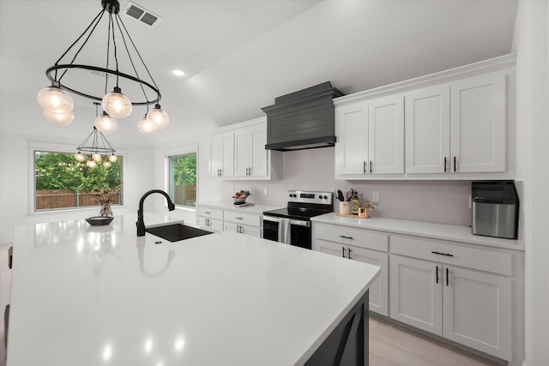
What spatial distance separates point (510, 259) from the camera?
5.54ft

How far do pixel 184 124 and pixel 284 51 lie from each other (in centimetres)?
319

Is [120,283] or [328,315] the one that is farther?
[120,283]

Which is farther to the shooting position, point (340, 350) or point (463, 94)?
point (463, 94)

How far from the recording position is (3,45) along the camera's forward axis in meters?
2.75

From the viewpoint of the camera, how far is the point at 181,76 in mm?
3500

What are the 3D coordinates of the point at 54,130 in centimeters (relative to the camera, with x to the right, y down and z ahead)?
(-472, -112, 518)

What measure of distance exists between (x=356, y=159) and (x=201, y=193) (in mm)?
3806

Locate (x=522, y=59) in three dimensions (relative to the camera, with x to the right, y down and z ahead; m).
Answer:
(1.63, -0.81, 1.58)

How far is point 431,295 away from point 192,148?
515cm

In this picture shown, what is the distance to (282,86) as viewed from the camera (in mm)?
3230

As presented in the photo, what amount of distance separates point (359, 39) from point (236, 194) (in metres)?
2.87

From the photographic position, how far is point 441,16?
6.32 feet

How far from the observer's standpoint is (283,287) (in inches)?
39.2

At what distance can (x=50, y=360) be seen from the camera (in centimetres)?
59

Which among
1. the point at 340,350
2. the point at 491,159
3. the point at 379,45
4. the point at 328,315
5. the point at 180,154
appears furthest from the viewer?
the point at 180,154

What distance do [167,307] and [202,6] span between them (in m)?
2.39

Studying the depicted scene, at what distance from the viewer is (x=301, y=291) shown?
3.13ft

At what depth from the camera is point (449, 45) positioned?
2.14 m

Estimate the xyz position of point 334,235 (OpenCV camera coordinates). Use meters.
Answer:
(0.63, 0.56, 2.56)

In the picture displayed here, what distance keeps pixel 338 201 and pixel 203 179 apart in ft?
10.8

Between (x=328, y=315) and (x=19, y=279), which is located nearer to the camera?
(x=328, y=315)

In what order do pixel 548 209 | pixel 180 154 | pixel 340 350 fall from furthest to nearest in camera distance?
1. pixel 180 154
2. pixel 548 209
3. pixel 340 350
